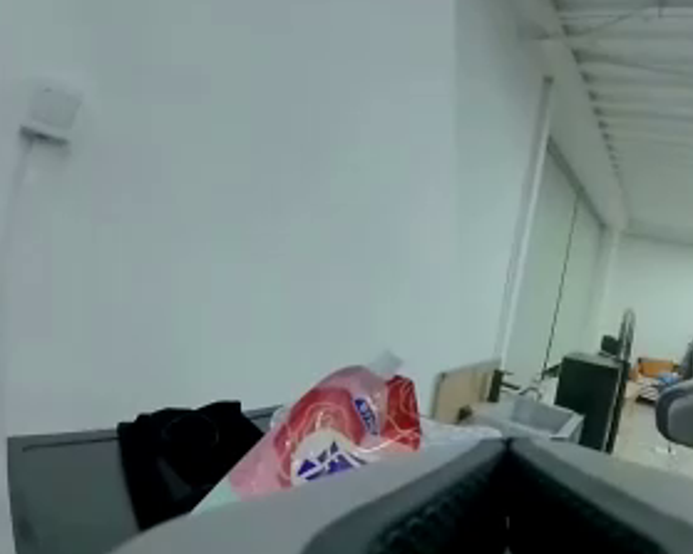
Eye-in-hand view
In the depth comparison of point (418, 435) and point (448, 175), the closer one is point (418, 435).
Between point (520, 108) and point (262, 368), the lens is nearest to point (262, 368).
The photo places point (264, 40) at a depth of 76.1cm.
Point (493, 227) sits 164.1cm from the camera.
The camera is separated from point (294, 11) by 77.9cm.
